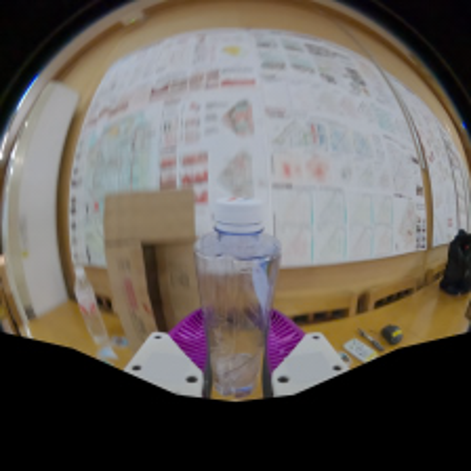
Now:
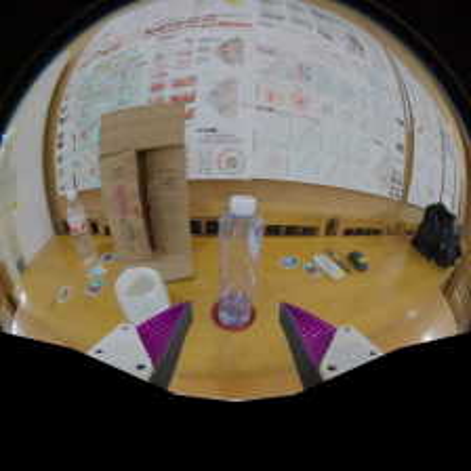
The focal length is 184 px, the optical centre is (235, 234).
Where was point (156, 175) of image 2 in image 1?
[167, 269]
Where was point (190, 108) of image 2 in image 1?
[203, 190]
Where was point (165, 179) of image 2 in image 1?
[177, 275]
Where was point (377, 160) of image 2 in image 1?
[401, 216]
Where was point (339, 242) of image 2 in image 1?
[371, 318]
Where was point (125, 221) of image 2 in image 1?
[134, 315]
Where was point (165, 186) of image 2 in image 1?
[177, 282]
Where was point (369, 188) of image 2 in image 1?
[396, 250]
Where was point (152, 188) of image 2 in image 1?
[164, 283]
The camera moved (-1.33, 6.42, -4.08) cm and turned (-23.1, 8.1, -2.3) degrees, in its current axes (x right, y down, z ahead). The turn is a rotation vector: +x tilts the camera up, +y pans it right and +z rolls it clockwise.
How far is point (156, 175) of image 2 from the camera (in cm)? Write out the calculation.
In image 1: (167, 269)
Lens distortion: too large to triangulate
Estimated depth ≈ 40.5 cm
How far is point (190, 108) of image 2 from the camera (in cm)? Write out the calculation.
In image 1: (203, 190)
Lens distortion: too large to triangulate
Estimated depth ≈ 45.3 cm
